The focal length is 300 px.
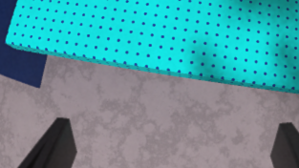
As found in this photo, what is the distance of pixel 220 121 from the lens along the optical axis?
0.940m

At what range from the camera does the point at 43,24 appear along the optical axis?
0.319m

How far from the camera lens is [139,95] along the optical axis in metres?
0.968

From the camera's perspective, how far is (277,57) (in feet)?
0.977

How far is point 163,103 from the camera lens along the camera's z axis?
96.0 cm

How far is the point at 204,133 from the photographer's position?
93.8cm
